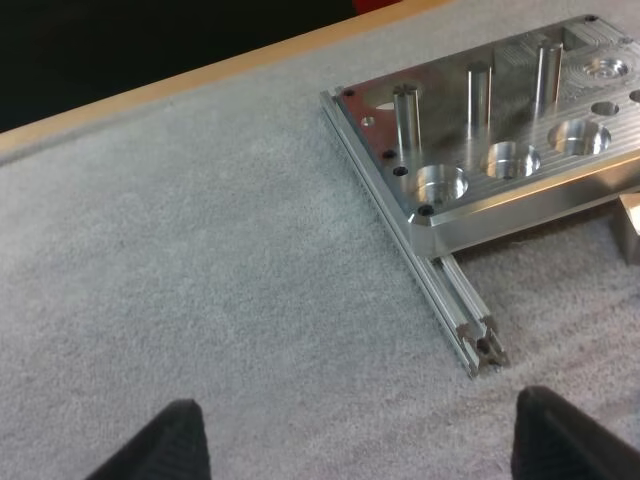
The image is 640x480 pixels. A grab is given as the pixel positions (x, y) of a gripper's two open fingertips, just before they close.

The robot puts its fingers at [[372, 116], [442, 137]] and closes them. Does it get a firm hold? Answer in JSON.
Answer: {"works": true}

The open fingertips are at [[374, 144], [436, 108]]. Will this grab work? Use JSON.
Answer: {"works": true}

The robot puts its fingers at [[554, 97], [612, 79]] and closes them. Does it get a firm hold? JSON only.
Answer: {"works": false, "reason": "slips"}

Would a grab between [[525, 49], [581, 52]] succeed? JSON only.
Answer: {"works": false, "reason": "misses"}

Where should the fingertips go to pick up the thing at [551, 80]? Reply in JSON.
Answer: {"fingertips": [[525, 83], [568, 80]]}

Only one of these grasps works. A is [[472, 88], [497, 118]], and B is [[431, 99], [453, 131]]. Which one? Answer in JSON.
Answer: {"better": "A", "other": "misses"}

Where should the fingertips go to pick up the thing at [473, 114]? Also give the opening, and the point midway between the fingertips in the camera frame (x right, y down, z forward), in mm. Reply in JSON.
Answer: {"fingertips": [[460, 101], [498, 107]], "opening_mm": 29, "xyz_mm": [107, -108, 448]}

